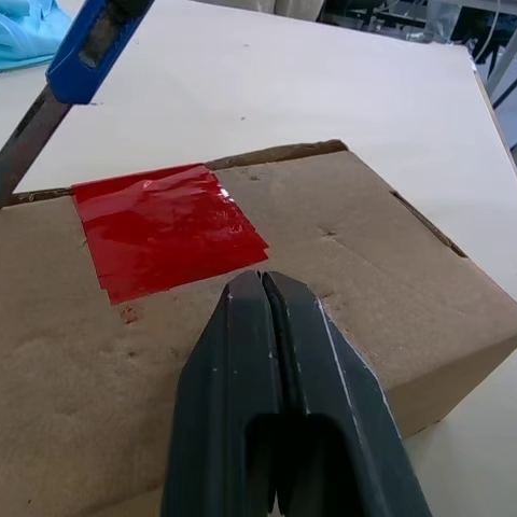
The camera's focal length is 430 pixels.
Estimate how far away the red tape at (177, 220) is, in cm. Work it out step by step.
Actual span ≈ 4.6 cm
Edges: (89, 246), (235, 204)
Span in the image = √((235 - 89)² + (246 - 204)²) = 152 px
Distance = focal length × actual span / span in the image = 430 × 4.6 / 152 = 13.0 cm
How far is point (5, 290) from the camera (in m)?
0.11
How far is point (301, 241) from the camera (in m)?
0.13
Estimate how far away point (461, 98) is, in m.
0.40
